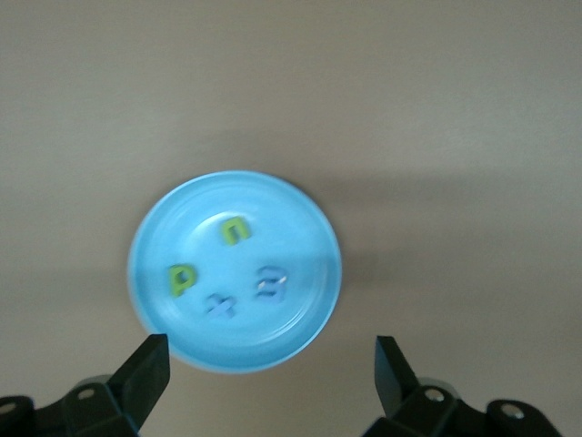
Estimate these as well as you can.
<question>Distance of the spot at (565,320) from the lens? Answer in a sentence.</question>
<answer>The photo places the spot at (565,320) at a depth of 408 millimetres.</answer>
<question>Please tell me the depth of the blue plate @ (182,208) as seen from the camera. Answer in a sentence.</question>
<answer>Along the camera's viewing axis, the blue plate @ (182,208) is 338 millimetres out.</answer>
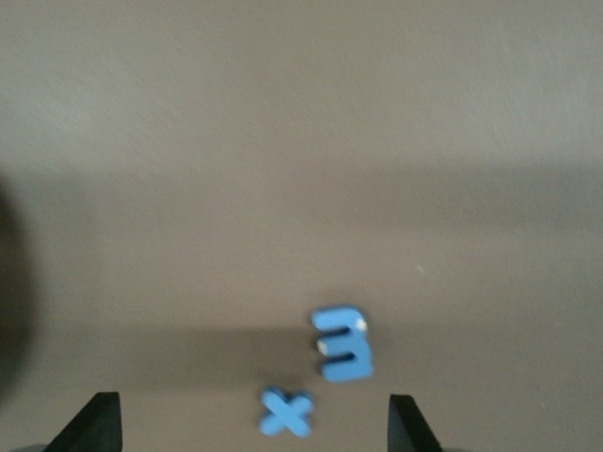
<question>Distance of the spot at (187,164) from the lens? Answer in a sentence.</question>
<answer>The photo places the spot at (187,164) at a depth of 212 millimetres.</answer>
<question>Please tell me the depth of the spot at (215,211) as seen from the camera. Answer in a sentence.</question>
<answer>Along the camera's viewing axis, the spot at (215,211) is 215 millimetres out.</answer>
